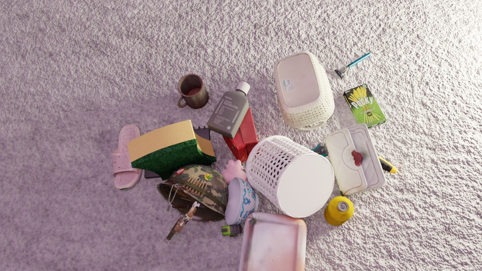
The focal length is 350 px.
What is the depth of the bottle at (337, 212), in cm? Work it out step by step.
Edges: (324, 211), (354, 211)
Physical size across the line of sight ≈ 8.5 cm
Size in pixels = 354 - 324 = 30 px
Depth = focal length * physical size / size in pixels = 350 * 8.5 / 30 = 99.2 cm
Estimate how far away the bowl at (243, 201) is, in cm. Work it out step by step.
Edges: (237, 177), (237, 224)
Physical size across the line of sight ≈ 14.3 cm
Size in pixels = 224 - 177 = 47 px
Depth = focal length * physical size / size in pixels = 350 * 14.3 / 47 = 106.5 cm
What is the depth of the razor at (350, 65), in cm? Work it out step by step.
Edges: (339, 76), (369, 52)
Physical size across the line of sight ≈ 13.8 cm
Size in pixels = sqrt((369 - 339)^2 + (76 - 52)^2) = 38 px
Depth = focal length * physical size / size in pixels = 350 * 13.8 / 38 = 127.1 cm
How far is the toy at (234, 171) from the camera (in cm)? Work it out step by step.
Edges: (221, 174), (246, 174)
Physical size across the line of sight ≈ 8.0 cm
Size in pixels = 246 - 221 = 25 px
Depth = focal length * physical size / size in pixels = 350 * 8.0 / 25 = 112.0 cm
